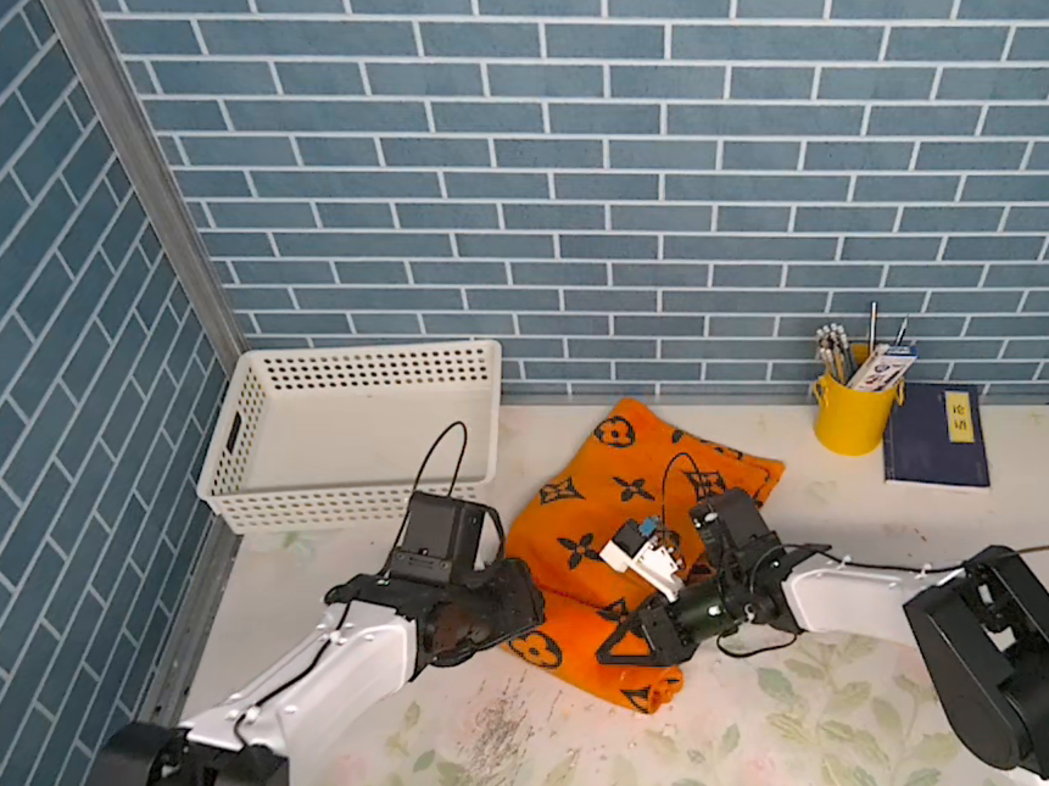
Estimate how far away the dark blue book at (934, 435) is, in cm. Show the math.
True size ≈ 13.8 cm
Edge pixels: (882, 435), (986, 435)
Size in pixels = 986 − 882 = 104 px
Focal length ≈ 900 px
Depth = focal length × true size ÷ size in pixels = 900 × 13.8 ÷ 104 = 119.4 cm
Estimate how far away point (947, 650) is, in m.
0.587
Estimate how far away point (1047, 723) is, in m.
0.585
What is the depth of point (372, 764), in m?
0.903
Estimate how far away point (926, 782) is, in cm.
89.7
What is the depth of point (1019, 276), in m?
1.116
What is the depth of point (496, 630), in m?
0.821
